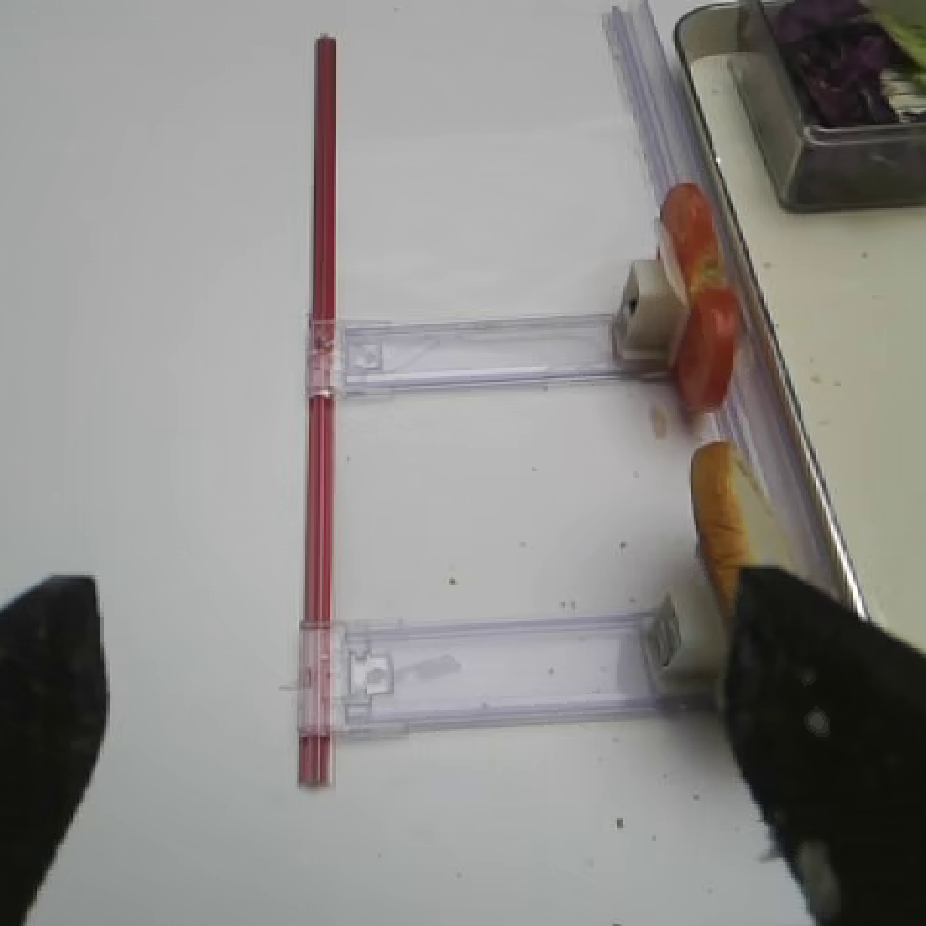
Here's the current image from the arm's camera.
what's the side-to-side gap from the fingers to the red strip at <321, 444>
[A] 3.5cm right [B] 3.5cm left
B
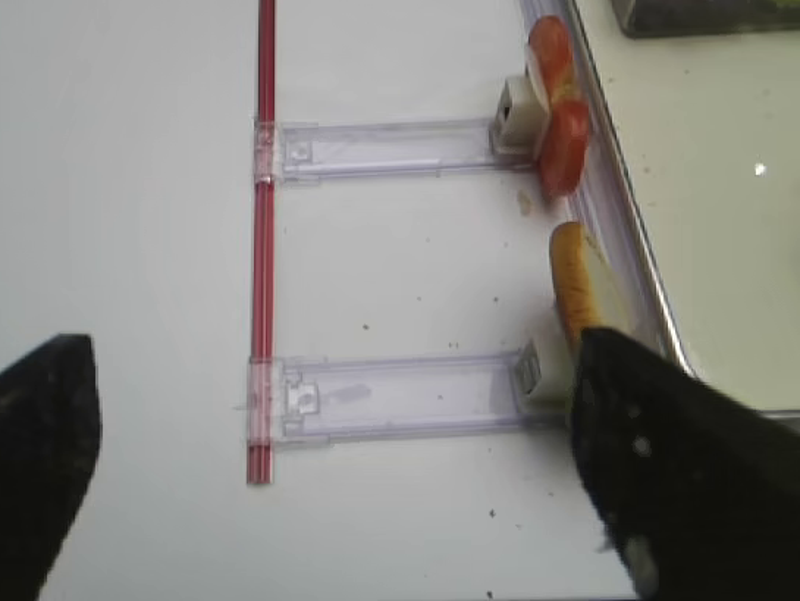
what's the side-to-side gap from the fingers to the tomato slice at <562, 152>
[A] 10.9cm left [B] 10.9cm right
B
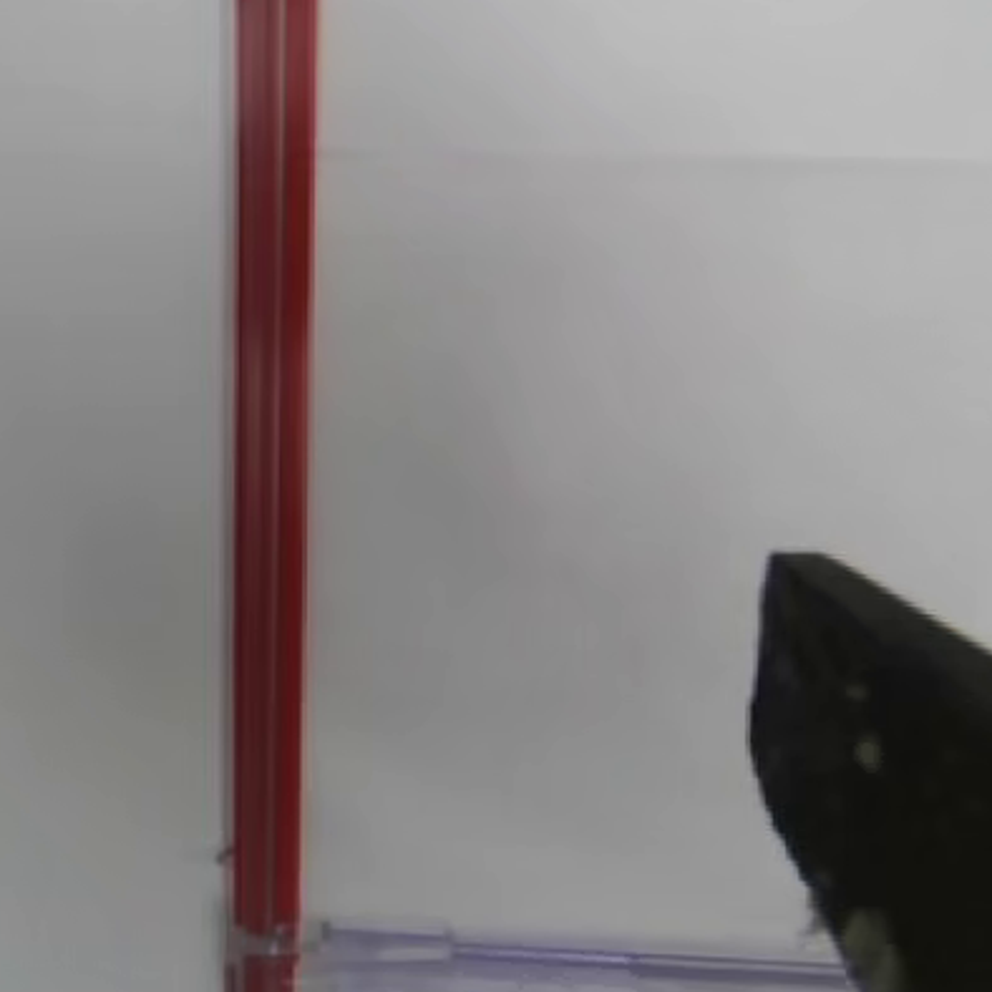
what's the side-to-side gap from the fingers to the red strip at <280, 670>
0.7cm left
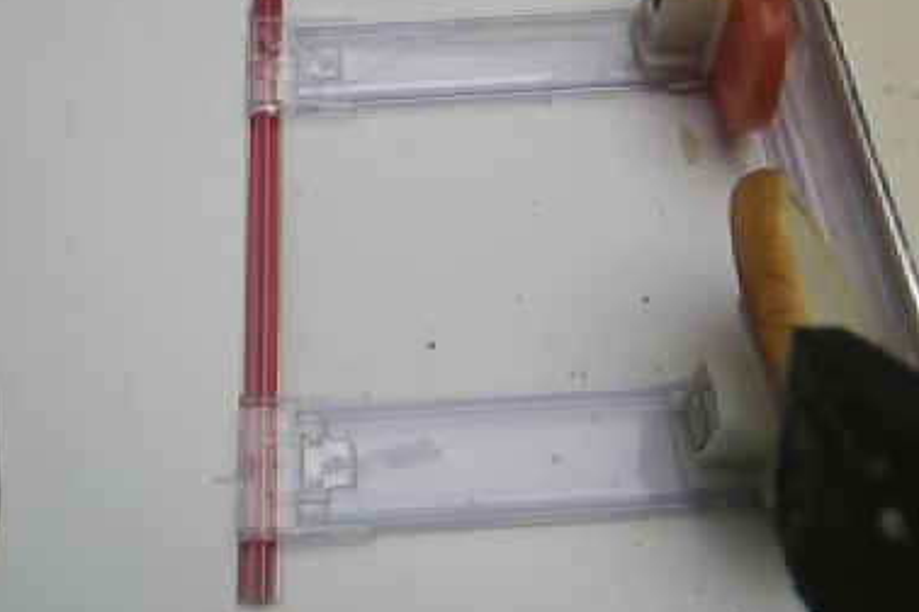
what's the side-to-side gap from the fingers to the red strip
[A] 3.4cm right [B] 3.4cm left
B
